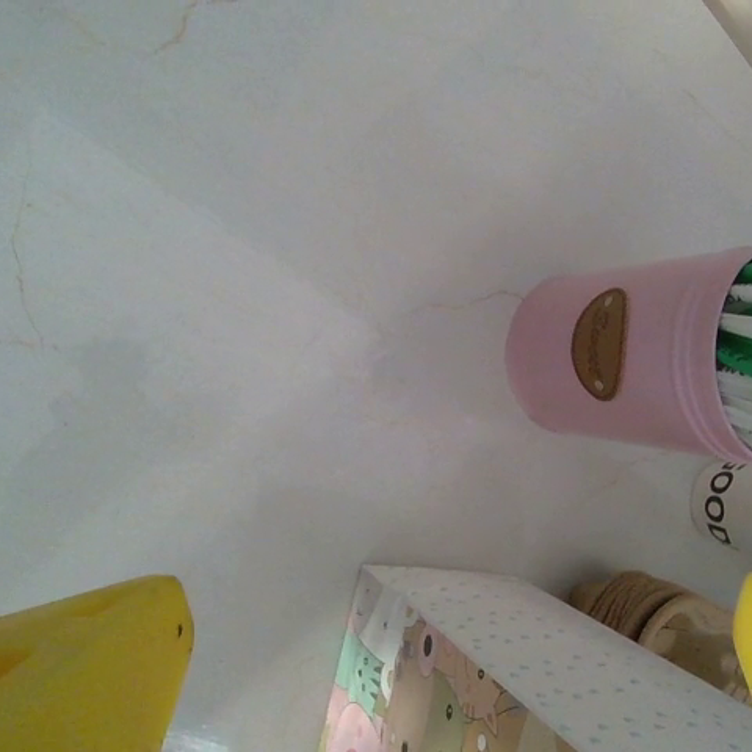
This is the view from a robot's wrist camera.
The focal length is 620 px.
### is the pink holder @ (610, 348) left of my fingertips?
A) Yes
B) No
B

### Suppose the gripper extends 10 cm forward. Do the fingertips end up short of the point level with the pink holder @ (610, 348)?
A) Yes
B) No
A

